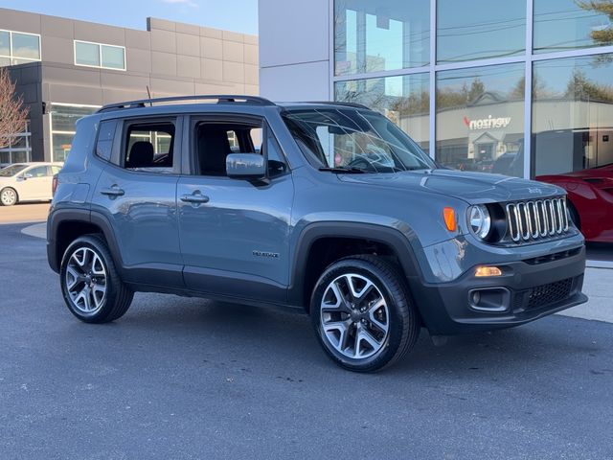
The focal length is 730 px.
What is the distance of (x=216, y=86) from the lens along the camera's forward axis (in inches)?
1813

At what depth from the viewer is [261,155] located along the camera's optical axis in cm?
539

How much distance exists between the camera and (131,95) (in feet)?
130

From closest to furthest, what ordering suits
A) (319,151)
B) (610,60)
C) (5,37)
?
1. (319,151)
2. (610,60)
3. (5,37)

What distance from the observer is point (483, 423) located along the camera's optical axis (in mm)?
4121

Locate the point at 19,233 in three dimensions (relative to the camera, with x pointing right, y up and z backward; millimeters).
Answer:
(-5944, -69, -15180)

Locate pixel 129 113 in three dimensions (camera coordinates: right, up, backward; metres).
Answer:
(-1.57, 1.04, -6.53)

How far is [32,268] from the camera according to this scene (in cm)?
1008

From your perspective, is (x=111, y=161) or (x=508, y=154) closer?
(x=111, y=161)

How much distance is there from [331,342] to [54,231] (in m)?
3.23

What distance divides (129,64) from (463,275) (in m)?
42.2

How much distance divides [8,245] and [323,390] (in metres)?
9.76

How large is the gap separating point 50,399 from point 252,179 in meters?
2.07

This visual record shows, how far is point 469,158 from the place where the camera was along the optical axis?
12.6 m

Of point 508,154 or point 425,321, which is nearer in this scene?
point 425,321

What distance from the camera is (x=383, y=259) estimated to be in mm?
5047

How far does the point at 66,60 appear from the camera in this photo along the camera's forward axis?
137 ft

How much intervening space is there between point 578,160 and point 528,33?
226cm

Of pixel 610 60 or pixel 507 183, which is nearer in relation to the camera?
pixel 507 183

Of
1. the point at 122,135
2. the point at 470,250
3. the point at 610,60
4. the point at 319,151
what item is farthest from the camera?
the point at 610,60

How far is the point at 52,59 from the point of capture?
41.2 meters

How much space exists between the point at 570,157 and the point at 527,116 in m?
1.07

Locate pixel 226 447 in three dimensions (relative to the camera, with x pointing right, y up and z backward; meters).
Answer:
(-0.42, -1.13, -3.82)
